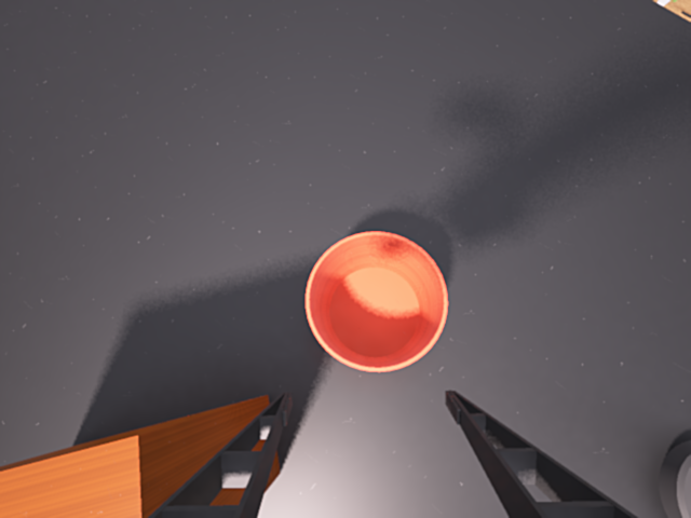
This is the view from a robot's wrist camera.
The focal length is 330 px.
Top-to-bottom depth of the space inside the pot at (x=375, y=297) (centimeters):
7.1
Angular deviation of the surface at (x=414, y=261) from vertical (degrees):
5
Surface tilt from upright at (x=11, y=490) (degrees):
90
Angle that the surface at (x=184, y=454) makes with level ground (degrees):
90
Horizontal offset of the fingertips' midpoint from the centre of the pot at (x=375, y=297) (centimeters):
6.6
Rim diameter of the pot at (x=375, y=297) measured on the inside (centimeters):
10.9
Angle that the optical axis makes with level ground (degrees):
72
